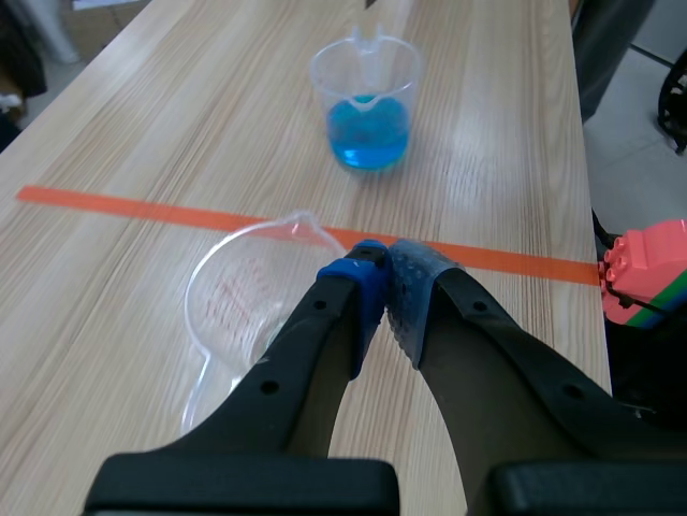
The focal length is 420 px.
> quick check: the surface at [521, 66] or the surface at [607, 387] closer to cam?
It looks like the surface at [607, 387] is nearer.
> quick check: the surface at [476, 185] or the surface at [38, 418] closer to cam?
It looks like the surface at [38, 418] is nearer.
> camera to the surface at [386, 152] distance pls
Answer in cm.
I'd say 37.7 centimeters.
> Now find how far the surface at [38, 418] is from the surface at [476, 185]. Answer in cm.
Straight line: 38.2 centimeters.
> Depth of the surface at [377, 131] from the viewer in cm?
35.3 centimeters from the camera.
